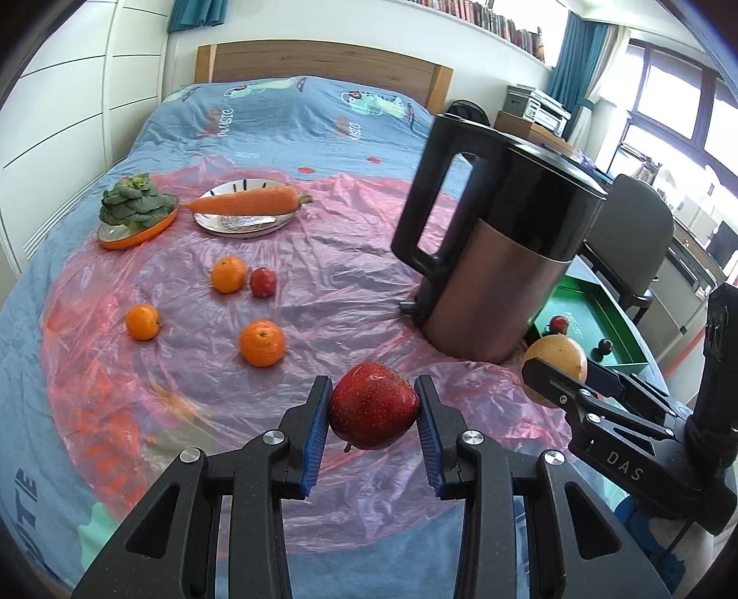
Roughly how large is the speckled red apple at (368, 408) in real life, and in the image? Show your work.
True span ~ 3.2 cm
Edge pixels: (341, 378), (397, 440)
Span in pixels = sqrt((397 - 341)**2 + (440 - 378)**2) = 84 px
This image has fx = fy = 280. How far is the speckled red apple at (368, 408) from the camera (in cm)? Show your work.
Distance = focal length * true span / span in pixels = 280 * 3.2 / 84 = 10.7 cm
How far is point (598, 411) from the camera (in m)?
0.100
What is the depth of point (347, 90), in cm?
102.1
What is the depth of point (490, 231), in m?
0.226
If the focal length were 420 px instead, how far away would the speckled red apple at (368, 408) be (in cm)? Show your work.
Distance = focal length * true span / span in pixels = 420 * 3.2 / 84 = 16.0 cm
